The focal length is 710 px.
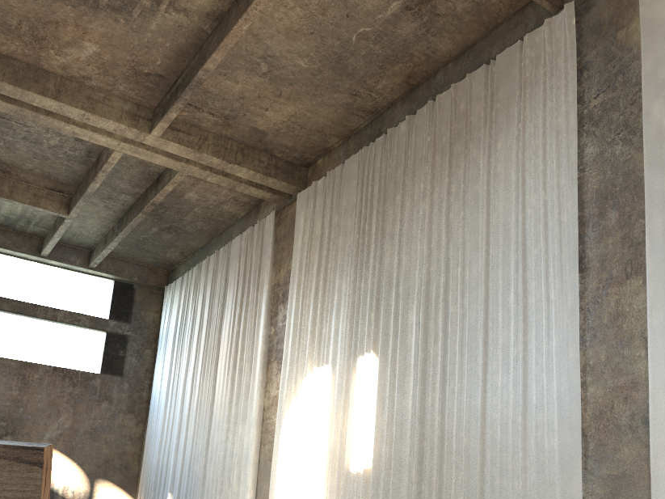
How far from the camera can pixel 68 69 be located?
1393 cm

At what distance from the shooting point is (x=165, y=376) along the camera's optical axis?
69.9 ft

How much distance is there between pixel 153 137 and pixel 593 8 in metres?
8.62

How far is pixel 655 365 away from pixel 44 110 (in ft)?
39.7

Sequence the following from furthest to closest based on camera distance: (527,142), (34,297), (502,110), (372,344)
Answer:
1. (34,297)
2. (372,344)
3. (502,110)
4. (527,142)

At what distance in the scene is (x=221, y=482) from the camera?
15926 millimetres

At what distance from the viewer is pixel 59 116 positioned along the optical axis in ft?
47.8

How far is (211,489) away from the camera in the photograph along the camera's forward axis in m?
16.3

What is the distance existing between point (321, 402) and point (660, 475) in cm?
708

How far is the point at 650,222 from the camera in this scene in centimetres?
807

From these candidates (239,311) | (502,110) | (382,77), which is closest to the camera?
(502,110)

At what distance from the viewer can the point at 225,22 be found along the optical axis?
39.4 feet

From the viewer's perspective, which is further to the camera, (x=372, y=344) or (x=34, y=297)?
(x=34, y=297)

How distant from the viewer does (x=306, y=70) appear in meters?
13.4

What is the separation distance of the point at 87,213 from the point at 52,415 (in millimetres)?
6202

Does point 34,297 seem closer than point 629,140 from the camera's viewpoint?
No

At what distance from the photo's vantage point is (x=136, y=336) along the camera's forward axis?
75.6ft

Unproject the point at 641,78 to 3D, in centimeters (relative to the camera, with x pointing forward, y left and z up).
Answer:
(905, -380, 207)

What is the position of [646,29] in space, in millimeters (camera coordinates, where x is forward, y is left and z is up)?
(8996, -3809, 2631)

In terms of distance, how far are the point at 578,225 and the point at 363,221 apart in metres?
5.03

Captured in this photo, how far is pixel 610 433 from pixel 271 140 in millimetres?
10018

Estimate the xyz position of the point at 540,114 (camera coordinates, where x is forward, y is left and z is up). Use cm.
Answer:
(1019, -289, 185)

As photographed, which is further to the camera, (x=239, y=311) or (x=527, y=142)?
(x=239, y=311)
